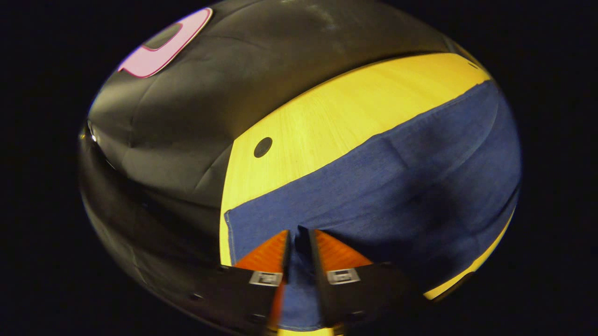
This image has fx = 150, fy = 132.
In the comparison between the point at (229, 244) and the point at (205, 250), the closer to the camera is the point at (229, 244).
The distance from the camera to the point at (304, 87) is 0.358 m.
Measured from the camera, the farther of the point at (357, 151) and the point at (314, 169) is the point at (314, 169).
